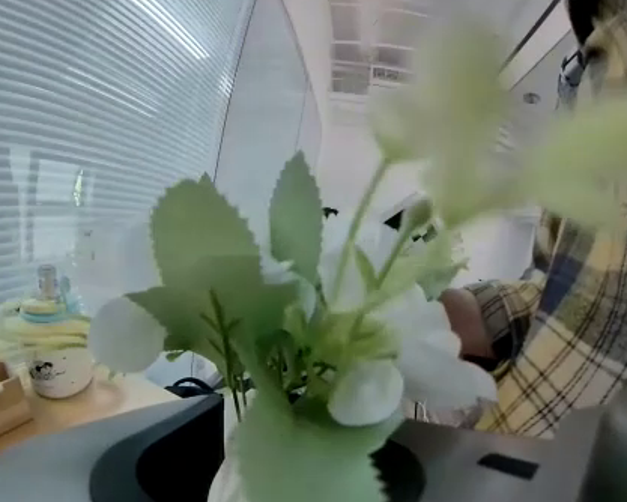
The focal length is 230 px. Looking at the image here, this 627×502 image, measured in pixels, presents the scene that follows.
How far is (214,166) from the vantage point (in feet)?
2.633

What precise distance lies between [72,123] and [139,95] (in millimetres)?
197

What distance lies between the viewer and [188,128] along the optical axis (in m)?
0.625

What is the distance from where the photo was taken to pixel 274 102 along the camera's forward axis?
1.226 m

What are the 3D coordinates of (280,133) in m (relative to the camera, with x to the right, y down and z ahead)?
(-0.186, -0.772, 1.419)

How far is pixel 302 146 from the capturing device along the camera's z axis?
201.4cm

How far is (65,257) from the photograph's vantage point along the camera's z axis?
301mm

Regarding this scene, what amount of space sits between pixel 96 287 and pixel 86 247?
0.359 feet

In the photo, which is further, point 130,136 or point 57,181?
point 130,136

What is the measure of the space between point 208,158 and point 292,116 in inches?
41.71

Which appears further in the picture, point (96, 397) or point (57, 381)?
point (96, 397)

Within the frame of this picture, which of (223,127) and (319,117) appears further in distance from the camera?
(319,117)

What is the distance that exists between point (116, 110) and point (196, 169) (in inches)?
13.59

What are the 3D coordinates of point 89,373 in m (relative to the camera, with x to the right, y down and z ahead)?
(-0.375, 0.202, 0.229)

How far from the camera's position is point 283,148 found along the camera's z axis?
1532mm

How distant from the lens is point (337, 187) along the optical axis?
290.0cm

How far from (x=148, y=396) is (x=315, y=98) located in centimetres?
253.6

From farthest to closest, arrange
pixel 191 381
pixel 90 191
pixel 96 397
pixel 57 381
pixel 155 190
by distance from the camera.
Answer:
pixel 191 381, pixel 155 190, pixel 90 191, pixel 96 397, pixel 57 381

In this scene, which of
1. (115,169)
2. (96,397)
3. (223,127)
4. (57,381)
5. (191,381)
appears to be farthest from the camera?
(223,127)

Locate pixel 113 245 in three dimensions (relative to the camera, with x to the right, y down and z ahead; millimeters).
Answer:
(-490, -32, 430)

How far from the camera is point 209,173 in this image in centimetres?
78.3

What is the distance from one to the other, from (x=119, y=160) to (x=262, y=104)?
2.896 feet

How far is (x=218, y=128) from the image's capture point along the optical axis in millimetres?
779
